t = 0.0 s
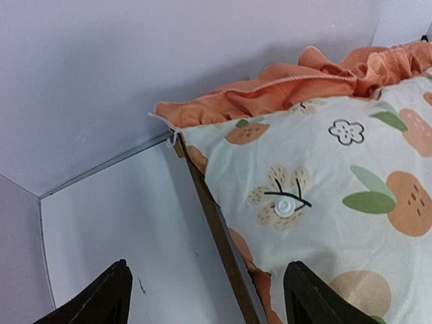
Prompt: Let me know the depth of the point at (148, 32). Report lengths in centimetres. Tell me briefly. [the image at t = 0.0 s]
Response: Roughly 22.1 centimetres.

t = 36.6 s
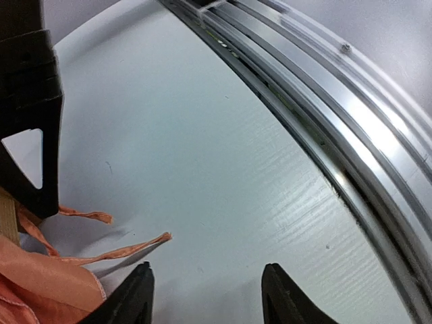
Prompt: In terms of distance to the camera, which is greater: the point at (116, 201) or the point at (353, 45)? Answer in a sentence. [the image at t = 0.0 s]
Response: That would be the point at (353, 45).

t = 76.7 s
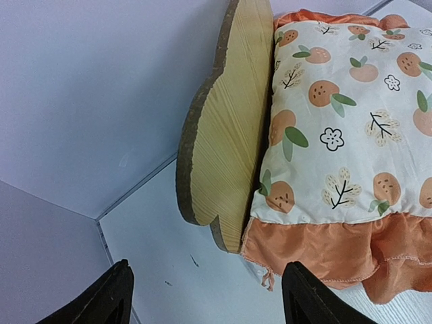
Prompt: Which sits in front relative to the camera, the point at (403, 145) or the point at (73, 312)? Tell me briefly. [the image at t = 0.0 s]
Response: The point at (73, 312), it seems.

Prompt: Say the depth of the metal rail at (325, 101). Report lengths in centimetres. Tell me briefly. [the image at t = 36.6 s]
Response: Close to 16.7 centimetres.

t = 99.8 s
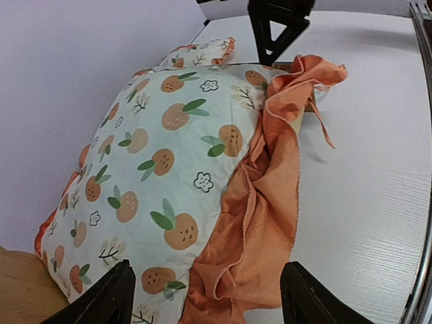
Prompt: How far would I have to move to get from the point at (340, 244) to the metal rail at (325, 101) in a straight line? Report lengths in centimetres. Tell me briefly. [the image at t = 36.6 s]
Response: Straight line: 11.2 centimetres.

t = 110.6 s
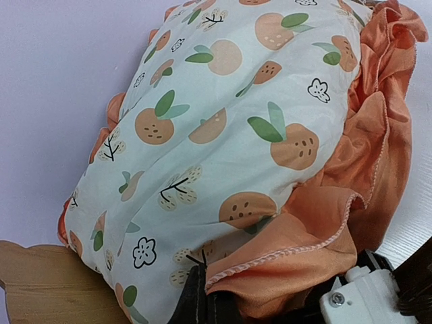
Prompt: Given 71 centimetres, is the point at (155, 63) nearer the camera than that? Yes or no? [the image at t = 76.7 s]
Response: Yes

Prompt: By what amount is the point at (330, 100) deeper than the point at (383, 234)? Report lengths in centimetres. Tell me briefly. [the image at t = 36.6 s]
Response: Just about 4.3 centimetres.

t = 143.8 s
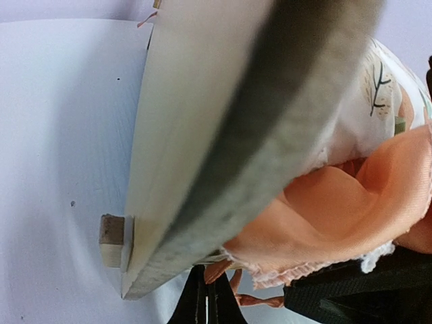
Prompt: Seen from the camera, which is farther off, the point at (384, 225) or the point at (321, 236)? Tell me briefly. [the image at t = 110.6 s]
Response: Farther: the point at (384, 225)

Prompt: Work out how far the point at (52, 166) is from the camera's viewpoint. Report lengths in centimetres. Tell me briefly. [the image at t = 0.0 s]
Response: Estimated at 30.9 centimetres.

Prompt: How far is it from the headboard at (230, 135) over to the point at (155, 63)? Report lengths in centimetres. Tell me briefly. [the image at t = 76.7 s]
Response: Estimated: 20.6 centimetres.

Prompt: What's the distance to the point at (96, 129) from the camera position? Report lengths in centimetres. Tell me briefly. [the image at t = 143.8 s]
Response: Looks like 19.6 centimetres.

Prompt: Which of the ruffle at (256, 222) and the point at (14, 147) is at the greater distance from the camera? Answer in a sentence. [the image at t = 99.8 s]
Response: The point at (14, 147) sits farther back.

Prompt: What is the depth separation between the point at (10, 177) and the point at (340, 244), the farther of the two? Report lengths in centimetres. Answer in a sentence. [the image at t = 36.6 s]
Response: The point at (340, 244) sits 3.7 centimetres further back.

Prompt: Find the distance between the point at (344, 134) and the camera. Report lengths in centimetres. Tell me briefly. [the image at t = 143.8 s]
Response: 8.7 centimetres.

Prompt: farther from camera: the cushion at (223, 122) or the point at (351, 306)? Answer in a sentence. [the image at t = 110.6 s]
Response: It would be the cushion at (223, 122).

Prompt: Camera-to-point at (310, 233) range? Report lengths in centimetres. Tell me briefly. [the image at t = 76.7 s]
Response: Maybe 20.4 centimetres.

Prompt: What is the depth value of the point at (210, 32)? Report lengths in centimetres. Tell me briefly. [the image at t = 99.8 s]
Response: Roughly 71.6 centimetres from the viewpoint.

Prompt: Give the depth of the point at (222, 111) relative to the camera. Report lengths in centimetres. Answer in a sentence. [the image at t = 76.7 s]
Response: It's 14.6 centimetres away.

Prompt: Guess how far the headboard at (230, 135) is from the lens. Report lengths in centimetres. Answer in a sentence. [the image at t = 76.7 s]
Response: I'd estimate 16.0 centimetres.

